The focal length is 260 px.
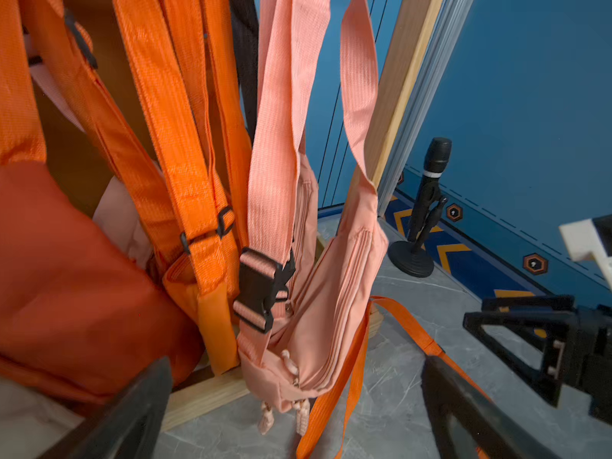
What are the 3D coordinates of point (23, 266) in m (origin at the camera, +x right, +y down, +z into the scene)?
(-0.192, 0.023, 0.169)

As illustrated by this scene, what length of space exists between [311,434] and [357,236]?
0.818 feet

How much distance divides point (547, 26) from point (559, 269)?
0.446 meters

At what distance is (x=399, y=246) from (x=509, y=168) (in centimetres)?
28.7

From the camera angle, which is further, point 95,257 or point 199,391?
point 199,391

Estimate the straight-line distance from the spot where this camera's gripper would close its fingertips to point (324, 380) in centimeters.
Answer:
19.4

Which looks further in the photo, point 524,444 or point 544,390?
point 544,390

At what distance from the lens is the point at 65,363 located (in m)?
0.205

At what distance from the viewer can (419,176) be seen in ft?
2.499

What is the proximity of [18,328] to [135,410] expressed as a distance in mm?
185

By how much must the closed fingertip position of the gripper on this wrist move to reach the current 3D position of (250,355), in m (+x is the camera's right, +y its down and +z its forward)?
(-0.050, 0.062, 0.146)

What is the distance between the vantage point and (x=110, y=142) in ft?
0.690

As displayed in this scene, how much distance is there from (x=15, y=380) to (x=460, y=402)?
0.290m

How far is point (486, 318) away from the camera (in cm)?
25.1

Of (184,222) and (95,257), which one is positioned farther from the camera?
(95,257)

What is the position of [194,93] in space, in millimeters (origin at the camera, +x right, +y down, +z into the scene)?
(-89, -100, 199)

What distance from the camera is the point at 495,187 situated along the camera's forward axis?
0.616m

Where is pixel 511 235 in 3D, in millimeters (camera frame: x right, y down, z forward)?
(474, 13, 609)

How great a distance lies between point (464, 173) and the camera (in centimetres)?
66.7

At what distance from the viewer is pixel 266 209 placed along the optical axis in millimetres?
215

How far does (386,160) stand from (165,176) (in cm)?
29.9

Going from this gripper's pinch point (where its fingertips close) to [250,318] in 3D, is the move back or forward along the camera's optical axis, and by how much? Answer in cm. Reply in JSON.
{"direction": "forward", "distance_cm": 13.1}

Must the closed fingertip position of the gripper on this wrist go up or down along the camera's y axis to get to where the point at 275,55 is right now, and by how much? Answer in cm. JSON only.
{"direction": "up", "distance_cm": 17.1}

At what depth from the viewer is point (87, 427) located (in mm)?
62

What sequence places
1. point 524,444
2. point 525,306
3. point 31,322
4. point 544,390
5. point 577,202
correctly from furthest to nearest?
point 577,202, point 525,306, point 544,390, point 31,322, point 524,444

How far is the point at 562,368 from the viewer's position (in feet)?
0.675

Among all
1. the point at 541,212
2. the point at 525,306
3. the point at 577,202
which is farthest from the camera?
the point at 541,212
